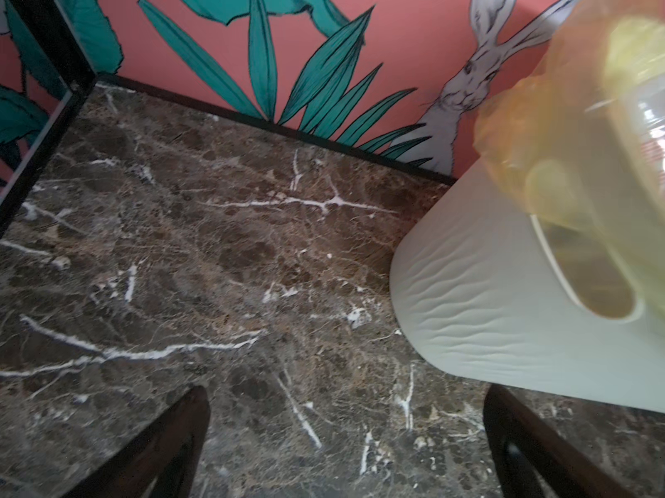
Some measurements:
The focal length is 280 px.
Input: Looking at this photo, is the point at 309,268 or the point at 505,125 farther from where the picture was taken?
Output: the point at 309,268
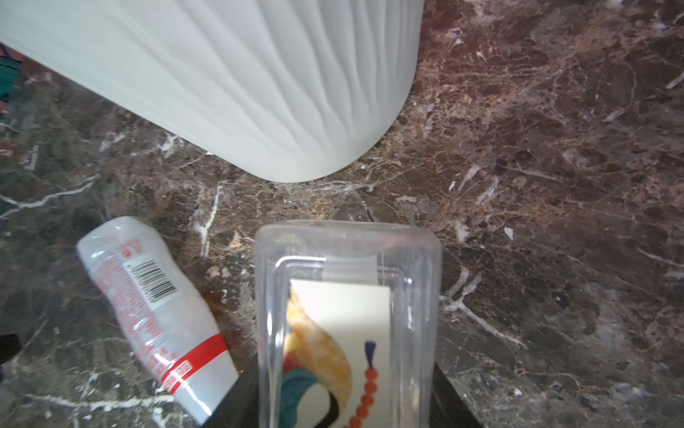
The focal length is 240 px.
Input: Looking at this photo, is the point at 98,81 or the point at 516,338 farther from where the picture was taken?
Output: the point at 516,338
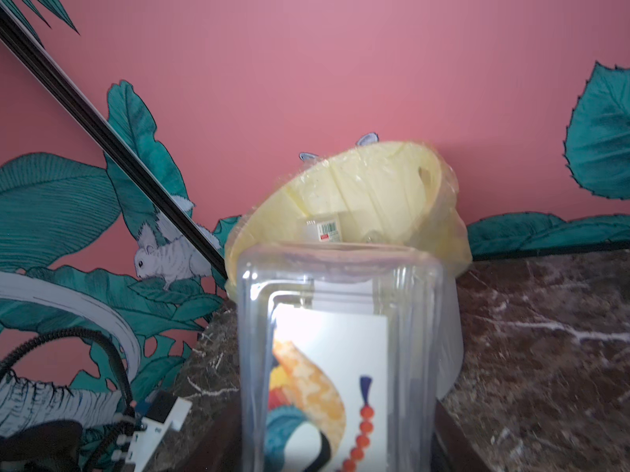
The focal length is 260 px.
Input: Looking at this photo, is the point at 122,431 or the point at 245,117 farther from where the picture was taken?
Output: the point at 245,117
